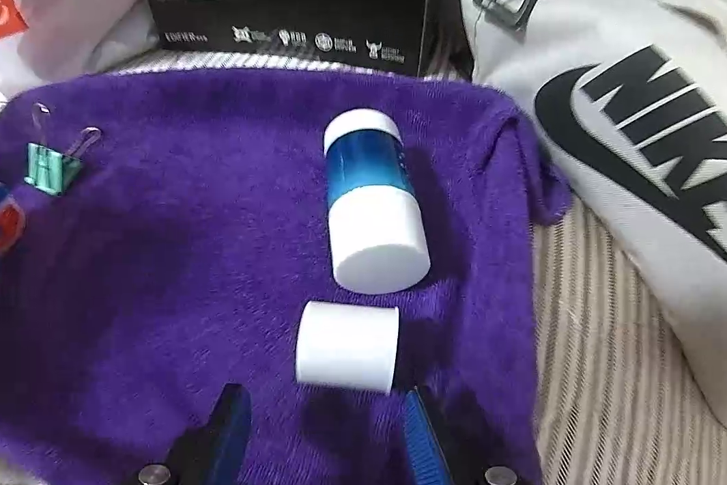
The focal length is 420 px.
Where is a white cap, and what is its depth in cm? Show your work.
Location: (347, 347)
Endpoints: (297, 342), (396, 351)
Apparent size = √((396 − 297)² + (351 − 342)²) = 99 px
True size ≈ 3.2 cm
Distance from the camera = focal length × true size ÷ apparent size = 420 × 3.2 ÷ 99 = 13.6 cm
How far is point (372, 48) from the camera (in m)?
0.241
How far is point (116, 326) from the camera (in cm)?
16.6
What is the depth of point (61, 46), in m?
0.238
